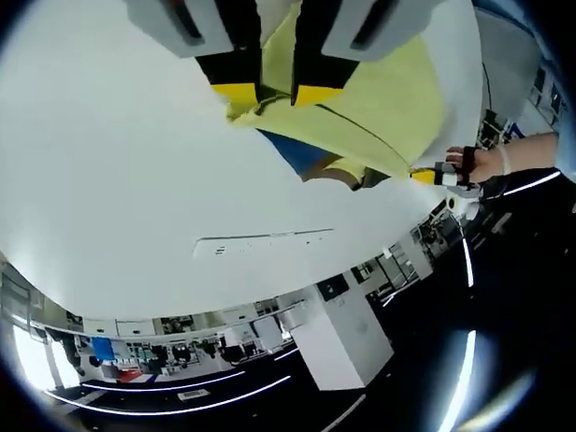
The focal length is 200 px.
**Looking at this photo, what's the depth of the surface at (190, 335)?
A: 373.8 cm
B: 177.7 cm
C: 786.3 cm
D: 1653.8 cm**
B

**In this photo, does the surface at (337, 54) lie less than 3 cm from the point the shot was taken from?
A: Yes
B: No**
B

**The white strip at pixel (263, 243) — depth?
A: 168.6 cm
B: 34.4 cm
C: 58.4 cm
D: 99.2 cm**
B

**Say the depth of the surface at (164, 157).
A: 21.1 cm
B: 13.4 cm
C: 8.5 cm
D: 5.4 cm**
B

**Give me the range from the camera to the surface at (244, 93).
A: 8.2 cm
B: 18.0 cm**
A

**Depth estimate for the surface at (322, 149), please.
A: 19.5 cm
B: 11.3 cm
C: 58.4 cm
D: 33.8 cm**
A

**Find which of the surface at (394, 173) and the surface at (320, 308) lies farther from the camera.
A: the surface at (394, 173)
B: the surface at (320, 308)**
B

